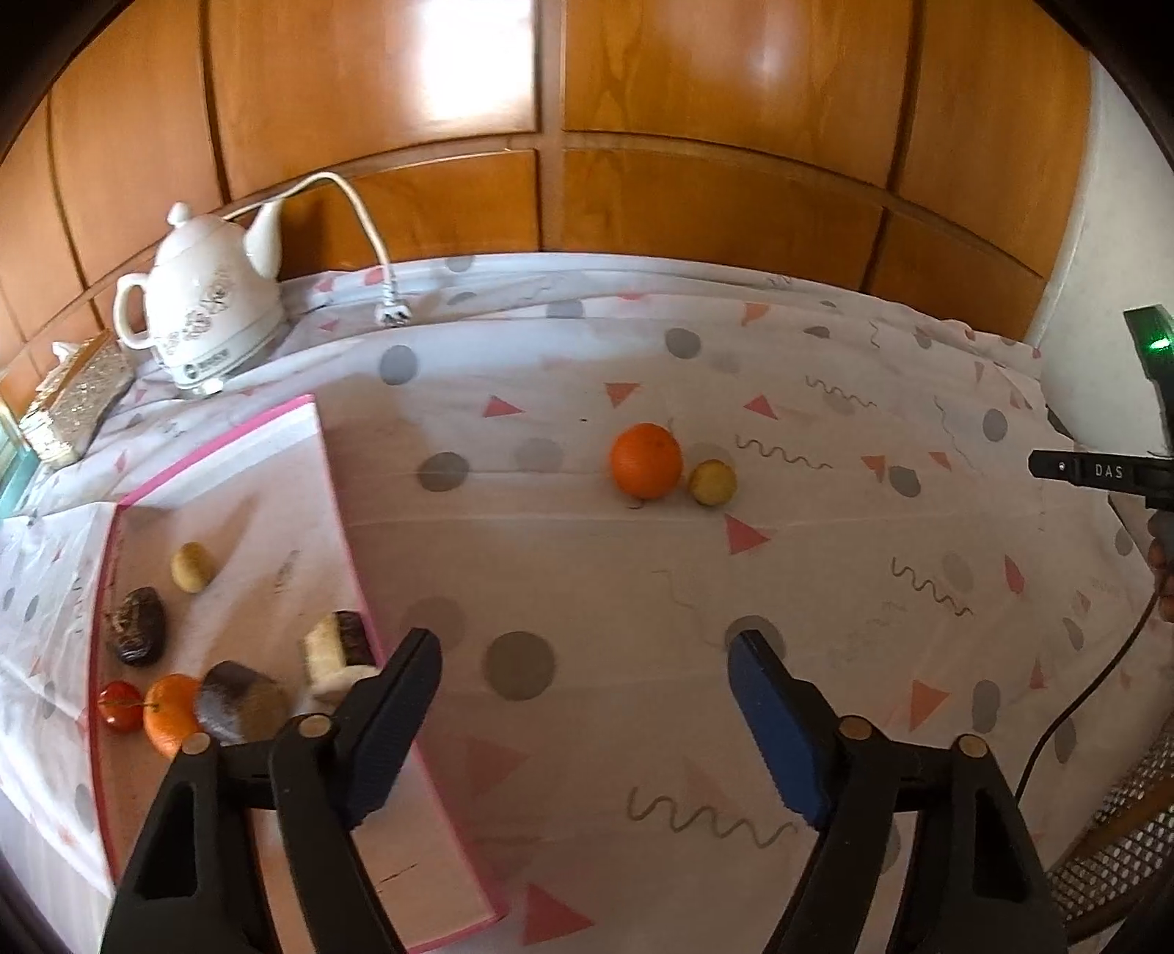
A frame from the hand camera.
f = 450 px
Input: Suppose the picture is spun 180°: on which side of the small yellow fruit near (711, 481) does the white teapot-shaped kettle land, right or left?
Output: Right.
Input: Which direction of camera yaw, left or right, would bring the white teapot-shaped kettle closer to the middle of the image?
Output: Left.
